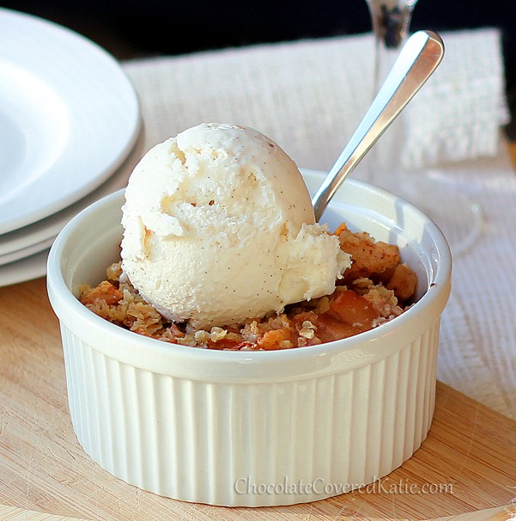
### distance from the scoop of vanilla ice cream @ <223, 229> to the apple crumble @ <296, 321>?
3 cm.

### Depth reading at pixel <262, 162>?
33 cm.

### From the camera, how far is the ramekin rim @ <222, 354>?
30 cm.

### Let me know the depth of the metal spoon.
35 cm.

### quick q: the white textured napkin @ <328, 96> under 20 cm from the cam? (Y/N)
N.

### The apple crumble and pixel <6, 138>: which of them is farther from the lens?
Pixel <6, 138>.

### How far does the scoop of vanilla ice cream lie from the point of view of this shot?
32 cm.

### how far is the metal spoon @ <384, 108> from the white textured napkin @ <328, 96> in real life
21 cm.

